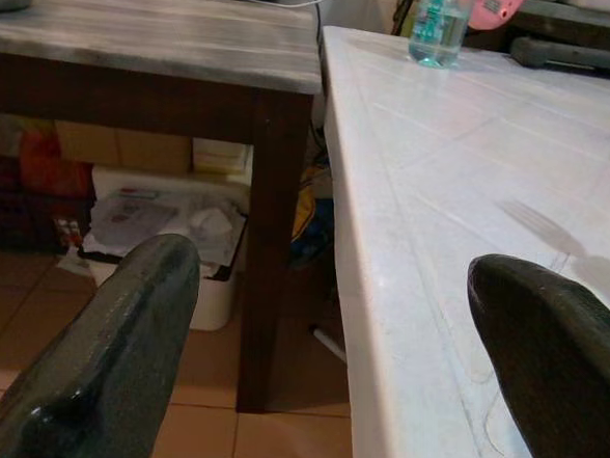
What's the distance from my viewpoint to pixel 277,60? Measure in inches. 18.8 inches.
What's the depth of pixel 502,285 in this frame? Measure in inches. 3.5 inches.
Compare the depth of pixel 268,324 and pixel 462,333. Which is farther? Pixel 268,324.
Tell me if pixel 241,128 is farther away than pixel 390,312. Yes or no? Yes.
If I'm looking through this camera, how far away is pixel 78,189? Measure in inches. 43.8 inches.
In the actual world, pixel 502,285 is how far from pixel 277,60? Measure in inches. 17.4 inches.
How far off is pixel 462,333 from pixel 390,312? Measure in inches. 1.2 inches.
